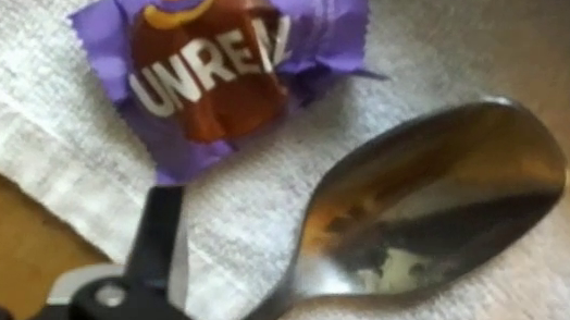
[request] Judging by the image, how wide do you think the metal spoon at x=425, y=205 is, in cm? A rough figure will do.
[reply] About 4 centimeters.
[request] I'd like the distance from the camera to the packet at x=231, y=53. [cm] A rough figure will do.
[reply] 16 centimeters from the camera.
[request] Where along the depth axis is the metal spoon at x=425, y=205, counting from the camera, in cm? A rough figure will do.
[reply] The depth is 17 centimeters.
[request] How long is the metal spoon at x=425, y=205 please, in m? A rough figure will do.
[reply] 0.08 meters end to end.
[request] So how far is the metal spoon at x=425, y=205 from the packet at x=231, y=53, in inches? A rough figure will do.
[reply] I get 2 inches.
